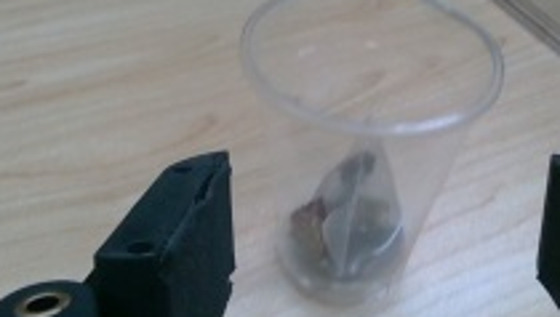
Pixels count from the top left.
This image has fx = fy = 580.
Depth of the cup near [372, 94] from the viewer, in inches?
8 in
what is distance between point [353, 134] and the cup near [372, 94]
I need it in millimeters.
68 mm
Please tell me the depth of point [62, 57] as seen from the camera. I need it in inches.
12 in
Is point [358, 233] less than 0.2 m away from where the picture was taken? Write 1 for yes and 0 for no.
1
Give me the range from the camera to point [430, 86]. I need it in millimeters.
179 mm
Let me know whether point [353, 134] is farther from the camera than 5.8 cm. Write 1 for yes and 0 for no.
1
